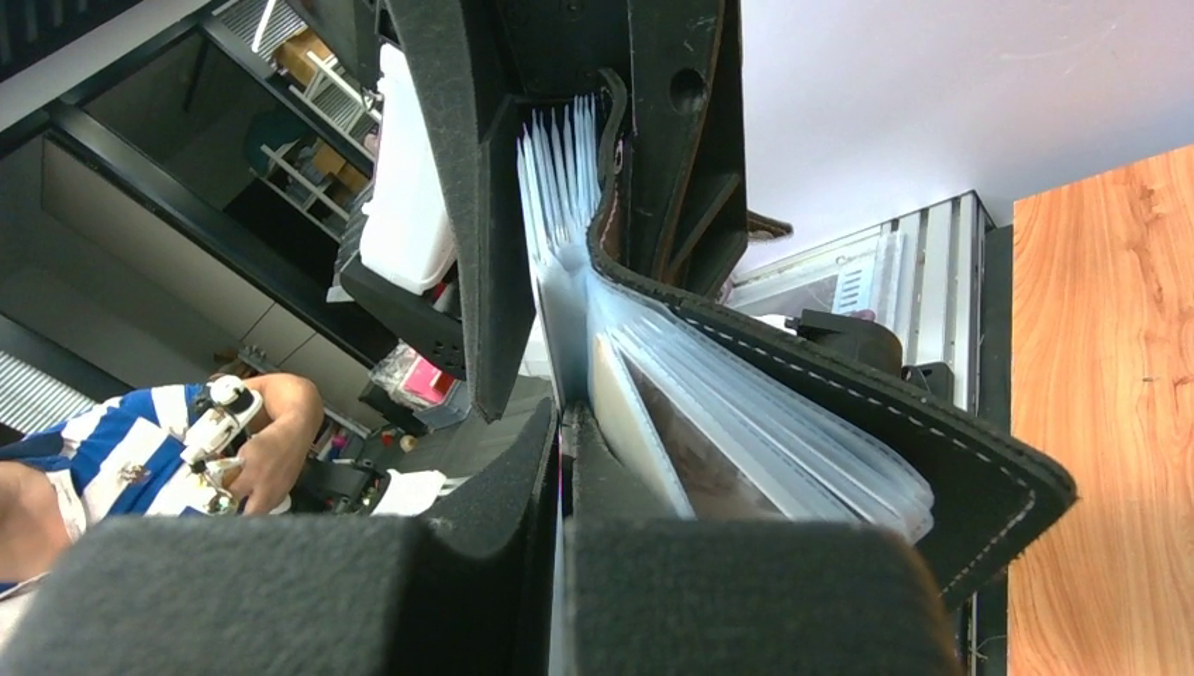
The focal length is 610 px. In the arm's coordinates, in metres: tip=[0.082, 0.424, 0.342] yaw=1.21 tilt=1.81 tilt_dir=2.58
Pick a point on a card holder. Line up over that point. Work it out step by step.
Card holder: pixel (1006, 492)
Going straight down, the gripper lands: below the picture
Error right in the picture ≈ 0.070 m
Error up in the picture ≈ -0.059 m (as if seen from straight overhead; perspective puts the point's pixel above the landing spot)
Picture right, in the arm's axes = (cos(yaw), sin(yaw)) = (cos(1.21), sin(1.21)) = (0.353, 0.936)
Picture up, in the arm's axes = (-sin(yaw), cos(yaw)) = (-0.936, 0.353)
Move = error right · picture right + error up · picture up = 0.070 · (0.353, 0.936) + (-0.059) · (-0.936, 0.353) = (0.080, 0.045) m
New position = tip + move = (0.082, 0.424) + (0.080, 0.045) = (0.162, 0.469) m
Length of the move = √(0.080² + 0.045²) = 0.092 m
Lined up to begin with (within 0.02 m)? 0.092 ≥ 0.02, so no
